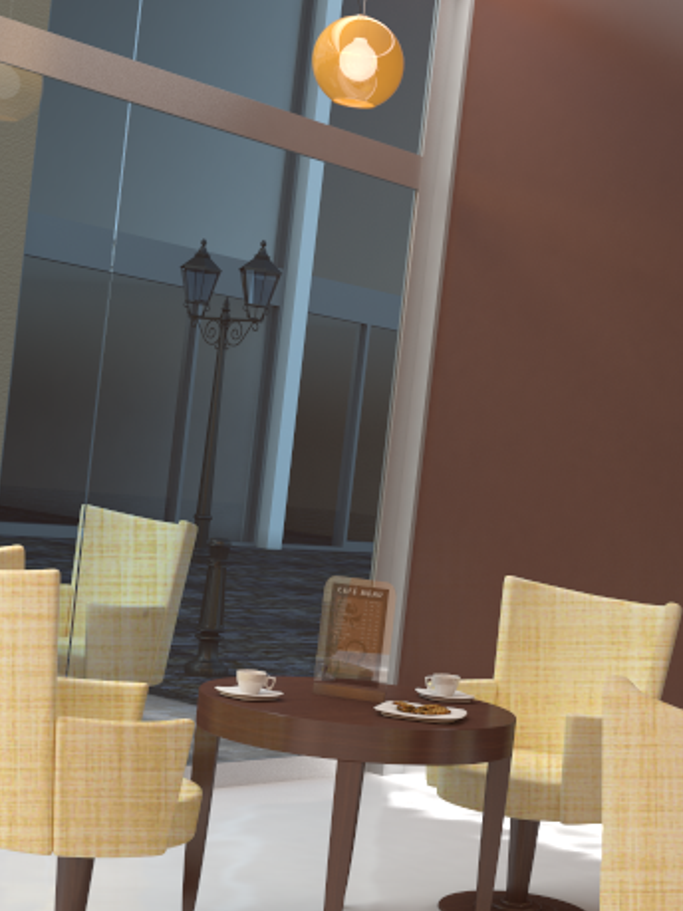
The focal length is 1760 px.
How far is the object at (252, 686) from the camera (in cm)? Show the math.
Endpoints: (214, 687), (276, 687)
Physical size ≈ 16.6 cm
Apparent size = 276 − 214 = 62 px
Depth = focal length × physical size / apparent size = 1760 × 16.6 / 62 = 471.2 cm
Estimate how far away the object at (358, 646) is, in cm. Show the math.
Endpoints: (362, 578), (349, 698)
Physical size ≈ 33.5 cm
Apparent size = √((362 − 349)² + (698 − 578)²) = 121 px
Depth = focal length × physical size / apparent size = 1760 × 33.5 / 121 = 487.3 cm
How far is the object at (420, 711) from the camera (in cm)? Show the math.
Endpoints: (375, 705), (465, 717)
Physical size ≈ 24.3 cm
Apparent size = √((465 − 375)² + (717 − 705)²) = 91 px
Depth = focal length × physical size / apparent size = 1760 × 24.3 / 91 = 470.0 cm
